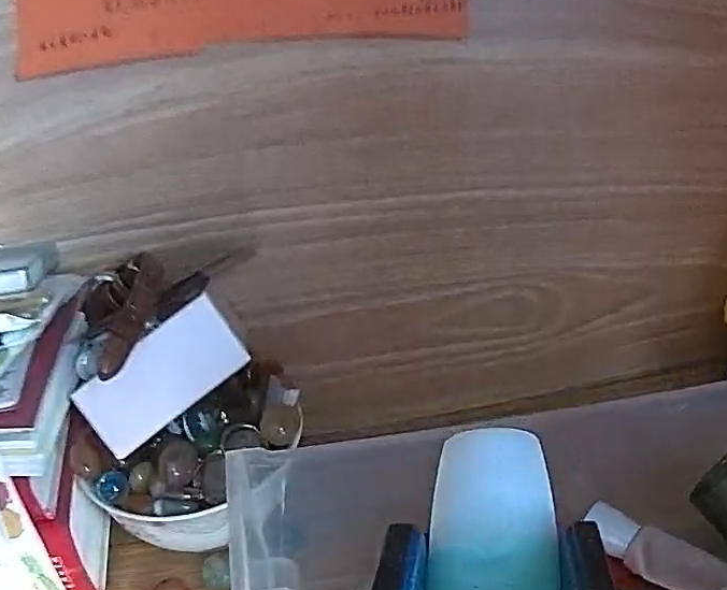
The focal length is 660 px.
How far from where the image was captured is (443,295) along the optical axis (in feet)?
1.166

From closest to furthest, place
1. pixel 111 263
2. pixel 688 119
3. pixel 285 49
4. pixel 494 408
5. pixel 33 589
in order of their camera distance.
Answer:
pixel 33 589
pixel 285 49
pixel 111 263
pixel 688 119
pixel 494 408

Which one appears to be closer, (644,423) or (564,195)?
(644,423)

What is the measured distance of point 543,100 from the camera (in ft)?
1.051

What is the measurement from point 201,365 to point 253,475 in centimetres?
5.1

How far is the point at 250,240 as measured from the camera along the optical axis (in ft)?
1.058

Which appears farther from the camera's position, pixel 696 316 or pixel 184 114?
pixel 696 316

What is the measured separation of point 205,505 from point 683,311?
316 millimetres

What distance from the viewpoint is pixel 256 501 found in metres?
0.240

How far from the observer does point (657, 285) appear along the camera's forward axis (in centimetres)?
38.2

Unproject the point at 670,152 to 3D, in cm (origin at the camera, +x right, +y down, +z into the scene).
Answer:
(17.2, -8.7, 34.4)

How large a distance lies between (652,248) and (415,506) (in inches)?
8.70

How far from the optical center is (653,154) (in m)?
0.343

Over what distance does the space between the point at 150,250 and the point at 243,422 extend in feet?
0.319

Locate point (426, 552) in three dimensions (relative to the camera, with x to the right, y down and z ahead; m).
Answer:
(0.011, 0.047, 0.115)

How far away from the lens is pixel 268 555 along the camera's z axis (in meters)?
0.257

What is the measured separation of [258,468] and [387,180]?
0.156m

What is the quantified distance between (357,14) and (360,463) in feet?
0.648

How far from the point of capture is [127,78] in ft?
0.912

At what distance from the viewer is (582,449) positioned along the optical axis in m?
0.264

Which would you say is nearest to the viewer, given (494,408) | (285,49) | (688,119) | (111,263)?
(285,49)

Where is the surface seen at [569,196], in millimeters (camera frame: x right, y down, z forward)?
(110, -56, 345)

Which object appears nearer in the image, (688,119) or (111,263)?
(111,263)
